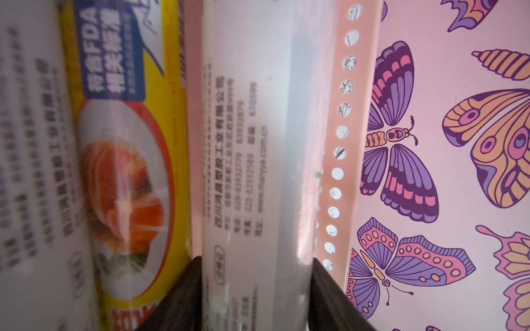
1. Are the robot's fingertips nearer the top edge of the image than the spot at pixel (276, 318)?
Yes.
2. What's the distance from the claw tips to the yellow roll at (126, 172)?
0.072 m.
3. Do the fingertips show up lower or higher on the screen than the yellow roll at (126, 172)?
Lower.
